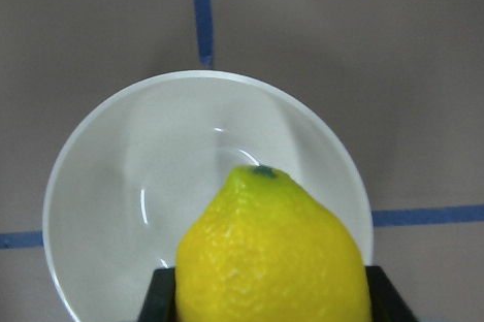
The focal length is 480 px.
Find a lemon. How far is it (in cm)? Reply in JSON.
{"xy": [277, 274], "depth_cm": 12.8}
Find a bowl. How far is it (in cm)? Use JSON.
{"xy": [126, 181], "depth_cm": 27.1}
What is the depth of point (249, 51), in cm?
27.6
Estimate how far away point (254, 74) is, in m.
0.28
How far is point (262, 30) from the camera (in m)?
0.27
